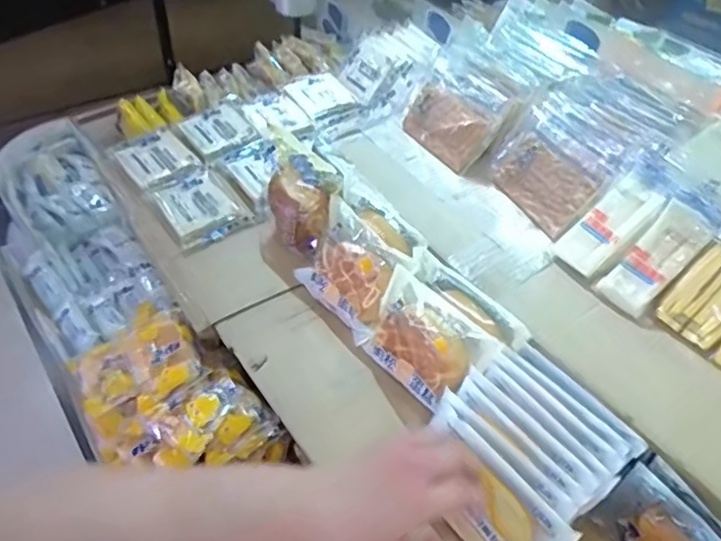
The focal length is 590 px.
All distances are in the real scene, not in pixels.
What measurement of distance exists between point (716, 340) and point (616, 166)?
0.701 feet

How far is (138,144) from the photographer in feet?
3.047

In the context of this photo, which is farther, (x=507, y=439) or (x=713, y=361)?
(x=713, y=361)

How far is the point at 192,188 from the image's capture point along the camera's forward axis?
0.862 m

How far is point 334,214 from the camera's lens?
72.0 centimetres

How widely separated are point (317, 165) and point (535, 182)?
0.894ft

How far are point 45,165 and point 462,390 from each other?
93.7cm

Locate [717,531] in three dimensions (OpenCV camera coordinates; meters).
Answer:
(0.291, 0.213, 0.487)

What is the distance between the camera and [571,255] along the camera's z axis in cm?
66.7

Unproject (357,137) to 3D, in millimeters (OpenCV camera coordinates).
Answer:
(-5, -187, 835)

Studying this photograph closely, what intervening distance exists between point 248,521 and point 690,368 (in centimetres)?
45.0

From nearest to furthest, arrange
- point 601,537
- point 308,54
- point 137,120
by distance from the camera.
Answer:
point 601,537 < point 137,120 < point 308,54

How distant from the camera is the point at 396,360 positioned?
0.648 m

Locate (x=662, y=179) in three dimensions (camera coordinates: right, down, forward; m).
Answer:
(0.321, -0.097, 0.634)

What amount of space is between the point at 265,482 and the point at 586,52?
0.740m

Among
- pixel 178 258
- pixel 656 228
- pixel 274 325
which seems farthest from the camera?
pixel 178 258

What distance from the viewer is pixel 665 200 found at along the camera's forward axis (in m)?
0.624

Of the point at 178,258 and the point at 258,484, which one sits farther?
the point at 178,258

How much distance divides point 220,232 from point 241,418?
282mm

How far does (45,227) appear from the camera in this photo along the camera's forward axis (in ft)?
3.275

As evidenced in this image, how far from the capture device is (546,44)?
86.1cm

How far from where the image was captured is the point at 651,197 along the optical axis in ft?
2.081

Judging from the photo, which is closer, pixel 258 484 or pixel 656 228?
pixel 258 484
